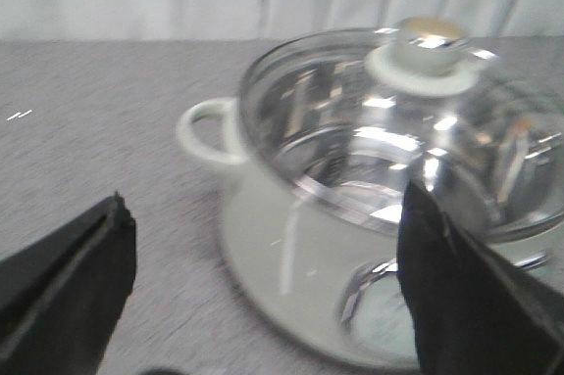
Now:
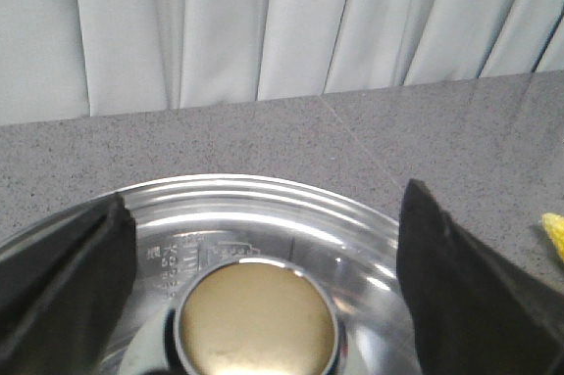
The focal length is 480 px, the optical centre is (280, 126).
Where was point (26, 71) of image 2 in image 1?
[228, 3]
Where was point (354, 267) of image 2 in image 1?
hidden
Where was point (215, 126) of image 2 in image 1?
hidden
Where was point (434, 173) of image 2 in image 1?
hidden
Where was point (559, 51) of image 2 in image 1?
out of view
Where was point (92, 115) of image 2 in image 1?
[262, 39]
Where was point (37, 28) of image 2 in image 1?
out of view
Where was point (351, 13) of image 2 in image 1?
out of view
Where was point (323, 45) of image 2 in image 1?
out of view
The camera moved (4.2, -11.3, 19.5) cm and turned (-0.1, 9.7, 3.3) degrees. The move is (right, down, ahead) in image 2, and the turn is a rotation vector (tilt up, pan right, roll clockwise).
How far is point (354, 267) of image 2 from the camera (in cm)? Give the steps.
In image 1: hidden, so can't triangulate
Depth ≈ 23.3 cm
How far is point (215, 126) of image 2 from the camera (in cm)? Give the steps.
In image 1: hidden, so can't triangulate
Depth ≈ 52.5 cm
